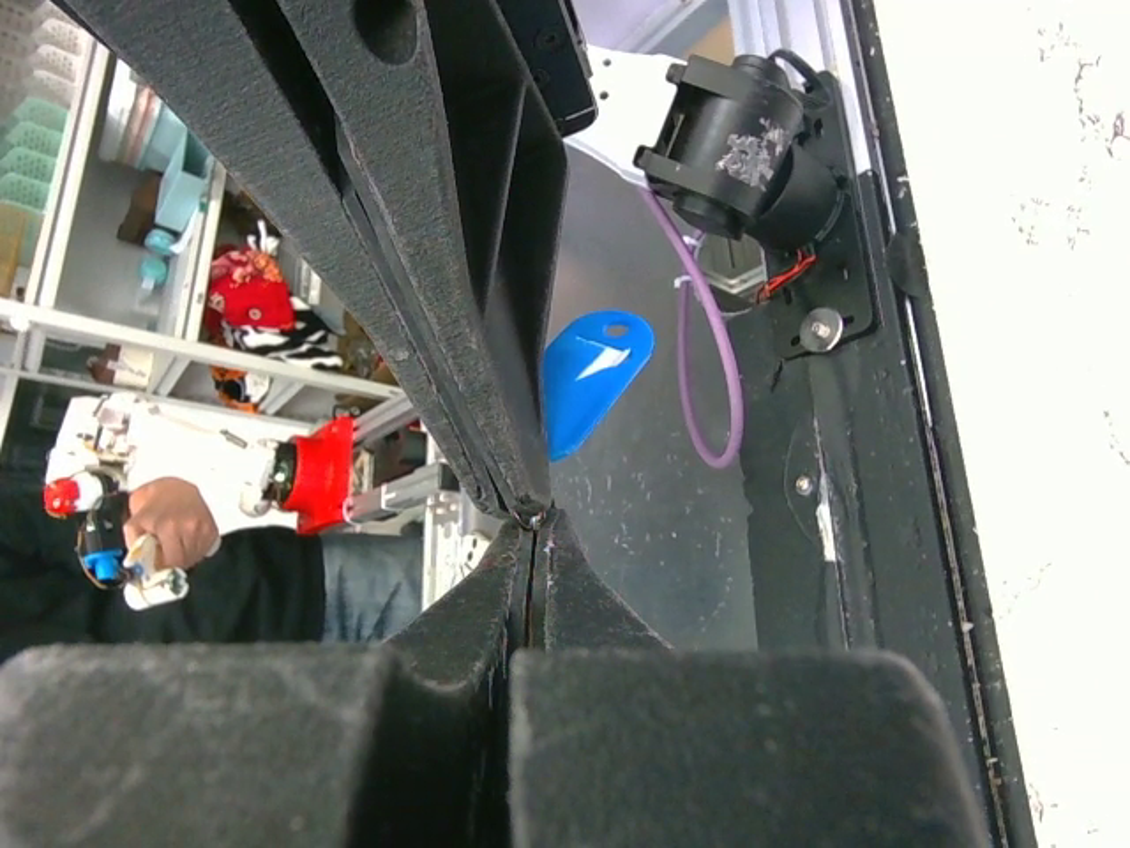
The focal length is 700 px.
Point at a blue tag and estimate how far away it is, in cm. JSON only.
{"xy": [597, 354], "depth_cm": 13.2}
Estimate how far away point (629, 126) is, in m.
0.387
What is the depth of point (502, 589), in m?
0.097
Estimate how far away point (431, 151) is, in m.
0.097
